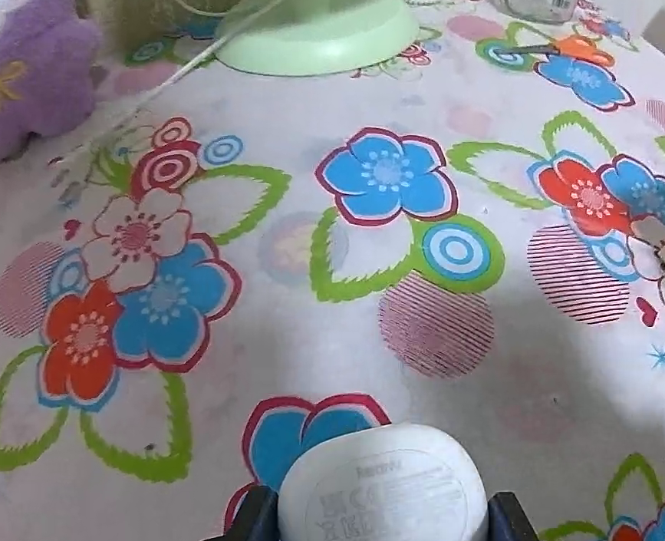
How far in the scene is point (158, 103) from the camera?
0.335 metres

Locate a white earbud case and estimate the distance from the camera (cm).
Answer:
[383, 512], 9.6 cm

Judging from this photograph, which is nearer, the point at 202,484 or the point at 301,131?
the point at 202,484

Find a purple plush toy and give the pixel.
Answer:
(5, 18)

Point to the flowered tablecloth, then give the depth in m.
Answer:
(235,209), 0.264 m

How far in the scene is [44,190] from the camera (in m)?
0.294

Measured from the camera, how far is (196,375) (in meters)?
0.208

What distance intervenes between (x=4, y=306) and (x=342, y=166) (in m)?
0.224

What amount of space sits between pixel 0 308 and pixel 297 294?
0.626 feet

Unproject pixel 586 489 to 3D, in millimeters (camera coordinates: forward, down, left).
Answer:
(166, 91, -111)

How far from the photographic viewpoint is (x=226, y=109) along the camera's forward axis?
320 millimetres

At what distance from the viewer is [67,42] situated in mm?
292

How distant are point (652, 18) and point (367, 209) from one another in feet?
2.562

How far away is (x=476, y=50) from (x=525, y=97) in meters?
0.073

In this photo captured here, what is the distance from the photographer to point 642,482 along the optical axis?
0.165 meters

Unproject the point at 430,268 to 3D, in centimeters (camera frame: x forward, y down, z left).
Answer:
(23.3, -0.2, -4.9)

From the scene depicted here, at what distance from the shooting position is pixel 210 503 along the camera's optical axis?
6.87 inches

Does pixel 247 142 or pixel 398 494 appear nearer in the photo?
pixel 398 494

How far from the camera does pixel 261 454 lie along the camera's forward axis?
18.6cm

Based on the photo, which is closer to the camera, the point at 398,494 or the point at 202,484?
the point at 398,494

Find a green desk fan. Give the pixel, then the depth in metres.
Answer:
(312, 18), 0.349 metres
